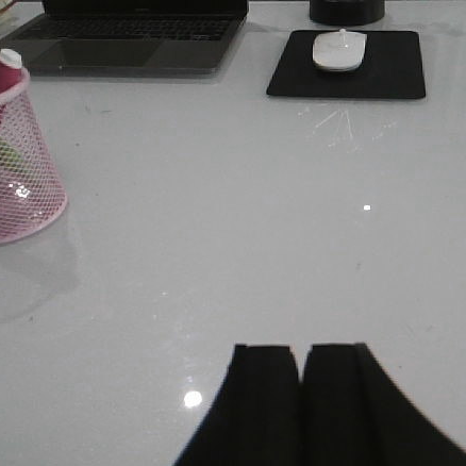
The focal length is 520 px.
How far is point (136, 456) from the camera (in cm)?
24.4
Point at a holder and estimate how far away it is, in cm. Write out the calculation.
Location: (2, 181)
Opposite edges: (11, 49), (11, 242)
Size in the image = 242 - 49 = 193 px
Real size ~ 12.8 cm
Depth = focal length * real size / size in the image = 520 * 12.8 / 193 = 34.5 cm
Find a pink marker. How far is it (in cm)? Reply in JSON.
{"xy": [3, 75], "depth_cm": 32.5}
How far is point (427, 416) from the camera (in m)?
0.255
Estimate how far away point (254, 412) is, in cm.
8.5
